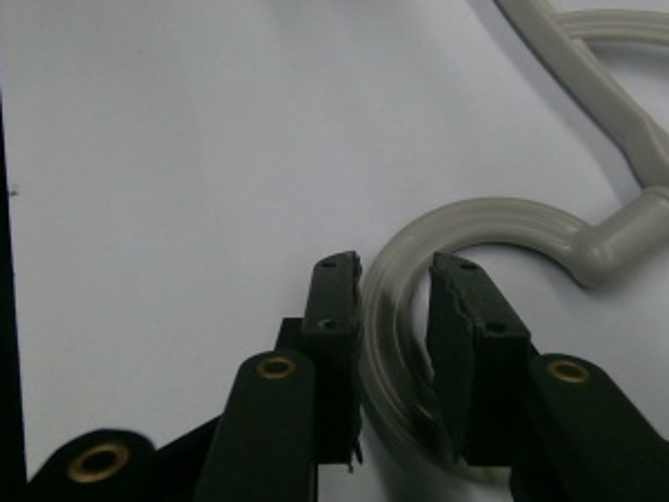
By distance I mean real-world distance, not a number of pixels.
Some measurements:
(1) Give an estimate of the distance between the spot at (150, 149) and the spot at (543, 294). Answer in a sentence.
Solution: Taking depth into account, the spot at (150, 149) and the spot at (543, 294) are 11.4 centimetres apart.
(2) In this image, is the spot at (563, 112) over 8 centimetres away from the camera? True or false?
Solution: true
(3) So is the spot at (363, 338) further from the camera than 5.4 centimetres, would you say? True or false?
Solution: true
